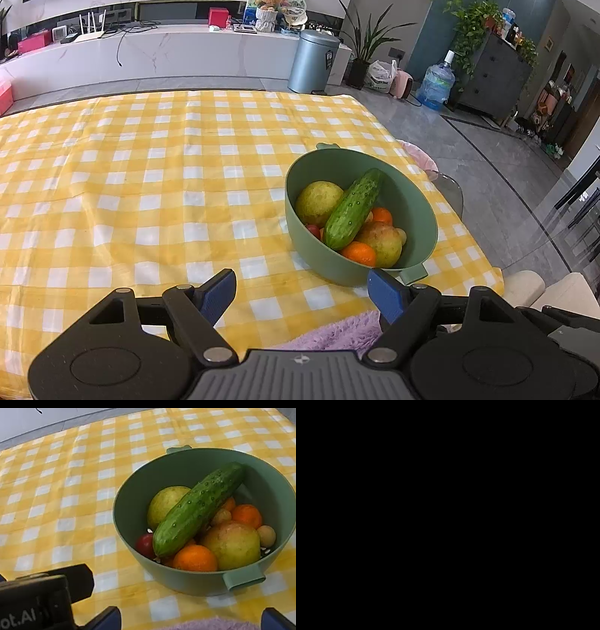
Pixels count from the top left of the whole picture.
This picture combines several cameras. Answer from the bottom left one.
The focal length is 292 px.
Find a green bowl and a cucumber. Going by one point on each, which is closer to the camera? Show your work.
Green bowl: pixel (277, 484), depth ≈ 34.6 cm
Cucumber: pixel (196, 511), depth ≈ 28.5 cm
Compare the depths: 28.5 < 34.6
Closer to the camera: cucumber
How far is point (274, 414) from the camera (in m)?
0.61
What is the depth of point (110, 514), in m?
0.42
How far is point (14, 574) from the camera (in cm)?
35.2
